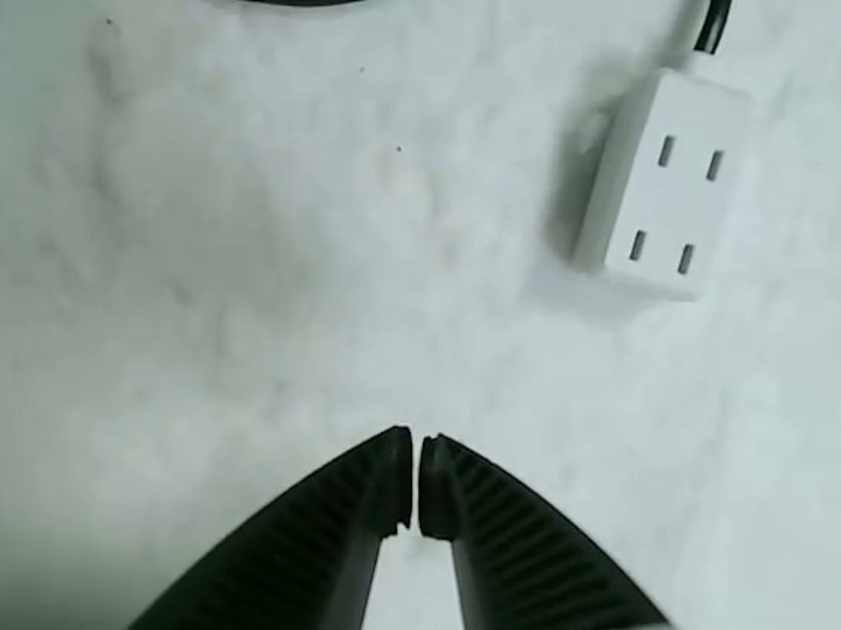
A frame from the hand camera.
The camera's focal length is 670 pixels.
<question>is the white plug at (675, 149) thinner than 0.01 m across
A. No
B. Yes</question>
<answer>A</answer>
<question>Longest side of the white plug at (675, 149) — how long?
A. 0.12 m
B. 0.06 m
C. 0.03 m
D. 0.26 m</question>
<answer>B</answer>
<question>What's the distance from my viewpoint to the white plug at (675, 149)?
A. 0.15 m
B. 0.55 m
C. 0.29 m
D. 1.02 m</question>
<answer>A</answer>
